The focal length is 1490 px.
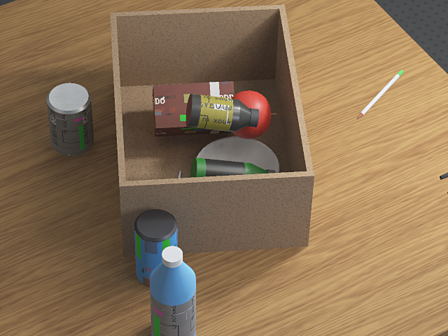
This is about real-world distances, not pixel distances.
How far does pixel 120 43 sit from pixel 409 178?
21.61 inches

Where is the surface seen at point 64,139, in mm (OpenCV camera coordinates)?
(-269, -48, 2511)

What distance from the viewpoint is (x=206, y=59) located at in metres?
2.63

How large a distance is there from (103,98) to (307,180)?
19.89 inches

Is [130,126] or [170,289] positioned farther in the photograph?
[130,126]

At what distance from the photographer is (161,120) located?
2.50 m

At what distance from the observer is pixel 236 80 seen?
2.67 metres

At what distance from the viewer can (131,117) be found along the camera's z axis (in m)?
2.61

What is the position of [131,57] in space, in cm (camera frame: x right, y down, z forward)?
(-16.2, -19.4, 260.8)

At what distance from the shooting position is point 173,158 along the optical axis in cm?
254.2

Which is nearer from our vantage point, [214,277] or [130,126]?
[214,277]

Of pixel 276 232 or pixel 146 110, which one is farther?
pixel 146 110

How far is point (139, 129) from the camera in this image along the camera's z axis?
2588mm

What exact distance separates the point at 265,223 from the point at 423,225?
0.904 ft

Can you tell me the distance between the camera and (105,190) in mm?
2494

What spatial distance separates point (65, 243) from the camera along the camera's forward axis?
241.5 centimetres

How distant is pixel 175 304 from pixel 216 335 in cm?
13.7

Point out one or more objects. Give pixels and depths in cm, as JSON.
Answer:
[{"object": "bottle", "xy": [219, 113], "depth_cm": 238.5}]
